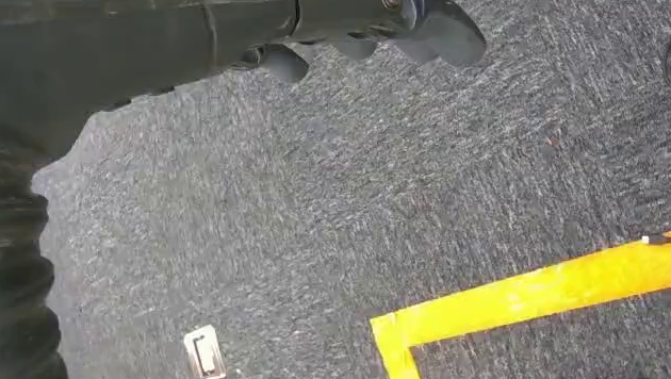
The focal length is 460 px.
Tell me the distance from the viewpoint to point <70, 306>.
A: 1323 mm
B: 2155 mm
A: 1323 mm
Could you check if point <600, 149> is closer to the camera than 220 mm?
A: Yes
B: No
B: No
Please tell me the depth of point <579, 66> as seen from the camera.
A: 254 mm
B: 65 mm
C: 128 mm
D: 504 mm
D: 504 mm
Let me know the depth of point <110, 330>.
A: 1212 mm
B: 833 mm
A: 1212 mm
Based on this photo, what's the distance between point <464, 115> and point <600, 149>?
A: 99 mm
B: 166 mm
B: 166 mm
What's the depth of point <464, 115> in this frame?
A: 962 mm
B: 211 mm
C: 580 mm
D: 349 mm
C: 580 mm
